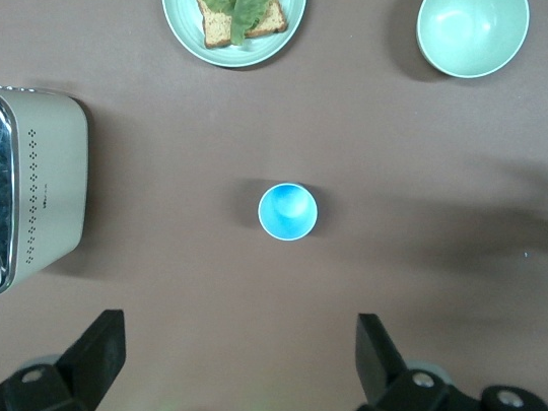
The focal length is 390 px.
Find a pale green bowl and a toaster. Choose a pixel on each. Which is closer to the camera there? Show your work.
Pale green bowl: at (473, 14), depth: about 52.6 cm
Toaster: at (11, 141), depth: about 43.3 cm
Comparison: 43.3 < 52.6
Closer to the camera: toaster
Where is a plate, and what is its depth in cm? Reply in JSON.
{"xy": [183, 13], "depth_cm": 55.5}
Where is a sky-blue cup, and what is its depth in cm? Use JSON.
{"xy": [286, 207], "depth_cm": 59.7}
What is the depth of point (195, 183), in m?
0.608
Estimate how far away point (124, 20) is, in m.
0.575
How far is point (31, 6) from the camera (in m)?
0.581
